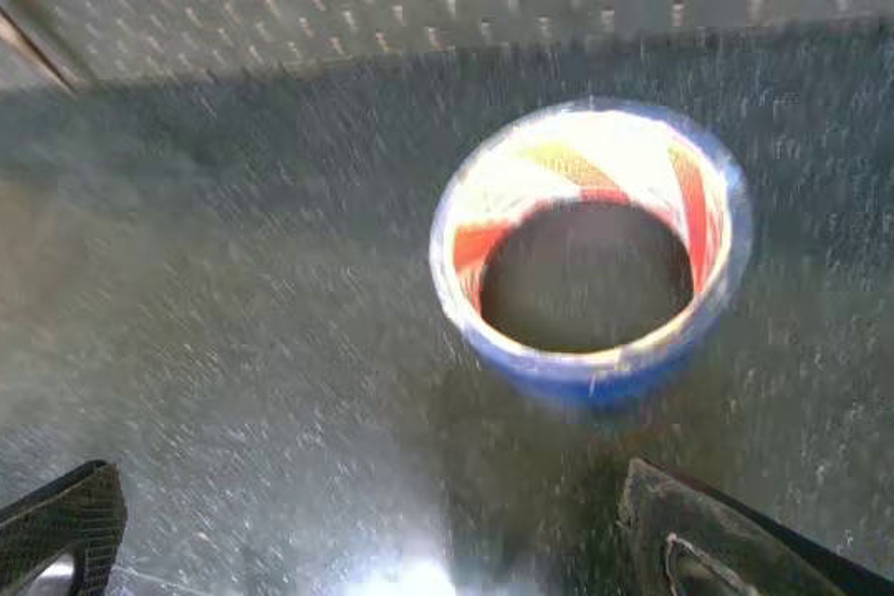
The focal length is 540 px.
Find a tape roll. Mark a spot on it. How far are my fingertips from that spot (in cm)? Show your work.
Where the fingertips would meet: pixel (374, 469), depth ≈ 9.9 cm
Tape roll: pixel (595, 149), depth ≈ 18.1 cm
Ahead = object depth − fingertip depth = 18.1 − 9.9 = 8.2 cm
Right of the fingertips ≈ 7.4 cm
Down from the fingertips ≈ -8.2 cm
Total distance = √(ahead² + right² + down²) = √(8.2² + 7.4² + (-8.2)²) = 13.8 cm
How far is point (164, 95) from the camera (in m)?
0.351
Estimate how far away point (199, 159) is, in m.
0.315
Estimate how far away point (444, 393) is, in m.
0.213
